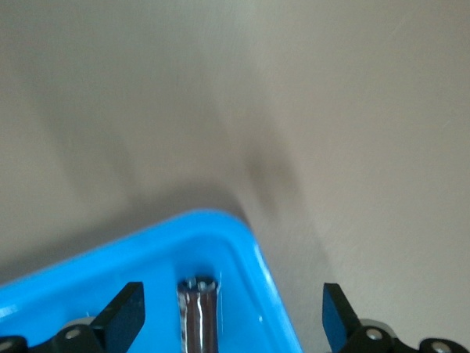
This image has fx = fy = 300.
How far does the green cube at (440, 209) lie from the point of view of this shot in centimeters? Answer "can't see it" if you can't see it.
can't see it

Give the pixel coordinates of the tray. Answer "can't see it" if you can't see it.
(266, 307)

